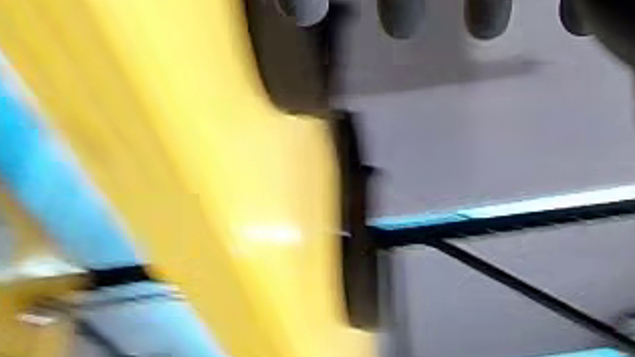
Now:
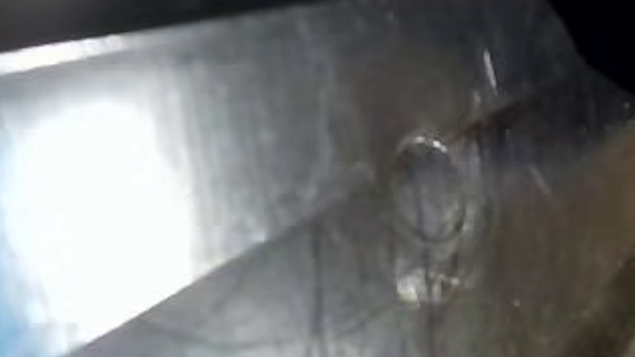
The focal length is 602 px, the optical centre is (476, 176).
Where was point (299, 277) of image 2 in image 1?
out of view
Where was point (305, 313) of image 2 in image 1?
out of view
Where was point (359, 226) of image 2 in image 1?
out of view
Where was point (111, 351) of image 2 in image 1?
out of view
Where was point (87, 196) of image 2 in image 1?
out of view
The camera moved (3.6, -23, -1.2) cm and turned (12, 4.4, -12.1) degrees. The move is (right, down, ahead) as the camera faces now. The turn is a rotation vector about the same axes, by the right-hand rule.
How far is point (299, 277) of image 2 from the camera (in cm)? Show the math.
Match in image 1: out of view, so can't triangulate
Depth ~ 11.5 cm
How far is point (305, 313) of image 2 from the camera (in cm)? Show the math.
Match in image 1: out of view, so can't triangulate
Depth ~ 11.1 cm
